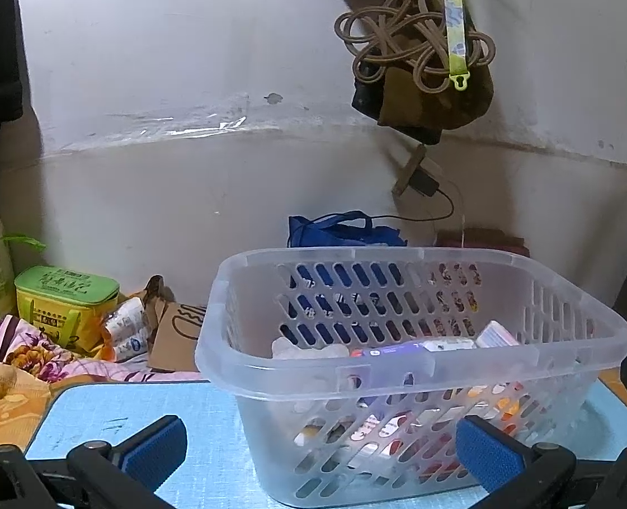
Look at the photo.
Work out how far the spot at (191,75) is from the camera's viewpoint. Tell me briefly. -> About 0.889 m.
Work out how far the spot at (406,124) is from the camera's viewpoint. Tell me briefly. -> About 0.753 m.
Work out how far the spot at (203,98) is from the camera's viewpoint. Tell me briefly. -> About 0.907 m.
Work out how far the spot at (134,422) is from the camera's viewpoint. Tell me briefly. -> About 0.312 m.
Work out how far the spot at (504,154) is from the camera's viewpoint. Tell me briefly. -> About 0.966 m.
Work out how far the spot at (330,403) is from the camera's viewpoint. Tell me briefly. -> About 0.197 m.
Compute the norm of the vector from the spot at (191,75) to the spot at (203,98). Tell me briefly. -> About 0.068 m.
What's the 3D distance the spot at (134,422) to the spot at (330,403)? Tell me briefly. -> I get 0.210 m.
